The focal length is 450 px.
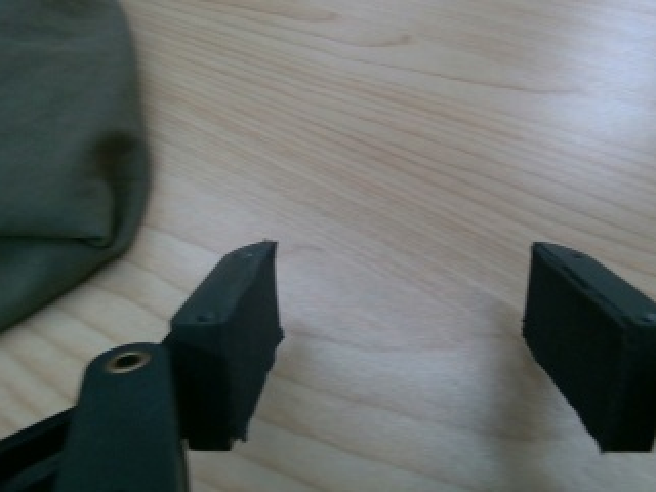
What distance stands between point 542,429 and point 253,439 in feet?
0.223

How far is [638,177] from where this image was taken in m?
0.129

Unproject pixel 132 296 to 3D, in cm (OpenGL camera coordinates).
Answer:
(-5.5, -1.4, -13.2)

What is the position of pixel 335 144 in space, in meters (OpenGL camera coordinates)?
(0.003, 0.034, -0.151)

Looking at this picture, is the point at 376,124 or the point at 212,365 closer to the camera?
the point at 212,365

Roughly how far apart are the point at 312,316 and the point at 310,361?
1.2cm

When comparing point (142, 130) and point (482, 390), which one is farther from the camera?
point (142, 130)

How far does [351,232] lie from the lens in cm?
13.3

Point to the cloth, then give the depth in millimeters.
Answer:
[23, 144], 140 millimeters

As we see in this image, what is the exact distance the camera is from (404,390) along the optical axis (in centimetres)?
10.8

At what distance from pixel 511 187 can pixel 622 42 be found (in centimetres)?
8.5

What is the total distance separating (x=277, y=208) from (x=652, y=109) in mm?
130

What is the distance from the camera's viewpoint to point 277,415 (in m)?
0.110

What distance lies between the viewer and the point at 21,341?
129 millimetres

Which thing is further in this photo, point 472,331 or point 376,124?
point 376,124

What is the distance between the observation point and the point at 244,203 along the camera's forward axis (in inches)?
5.63

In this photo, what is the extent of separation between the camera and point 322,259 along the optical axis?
0.130 m

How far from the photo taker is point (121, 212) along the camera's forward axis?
142 millimetres
